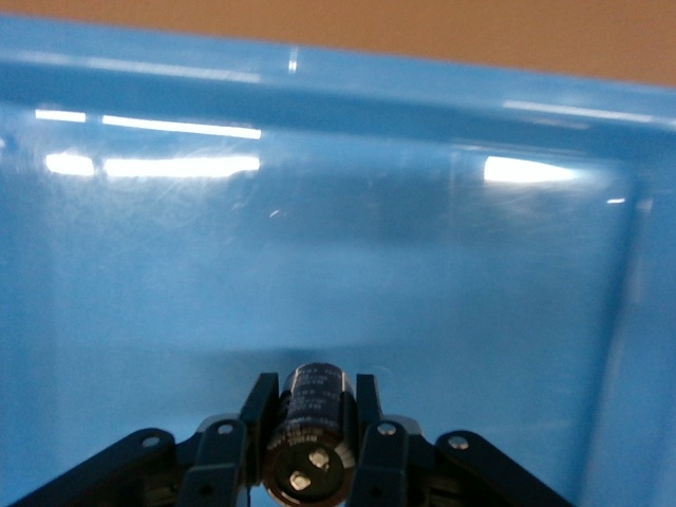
Determine the distance from the point at (605, 201) to the capacitor @ (308, 428). Round it. Spell it out. Answer: six inches
Say the depth of the blue tray @ (349, 255). Round it. Spell it out. Answer: seven inches
Tell me the distance between the camera and the capacitor @ (308, 428). Round it. Spell it out. Answer: five inches
I need the actual distance from the point at (27, 260) to the blue tray @ (349, 255), not the on-screen one. Round it. Spell it out. Answer: five inches
what is distance between the point at (227, 421) and the point at (344, 94)
Round it. Spell it out. Answer: five inches
